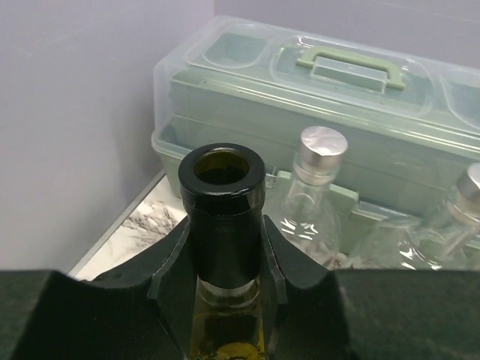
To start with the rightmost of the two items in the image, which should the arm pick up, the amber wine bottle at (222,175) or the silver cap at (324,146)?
the silver cap
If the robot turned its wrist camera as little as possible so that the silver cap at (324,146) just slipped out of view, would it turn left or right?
left
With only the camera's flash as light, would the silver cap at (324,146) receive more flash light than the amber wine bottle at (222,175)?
no
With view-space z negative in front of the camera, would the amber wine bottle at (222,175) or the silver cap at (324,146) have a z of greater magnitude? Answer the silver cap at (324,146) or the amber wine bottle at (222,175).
the silver cap
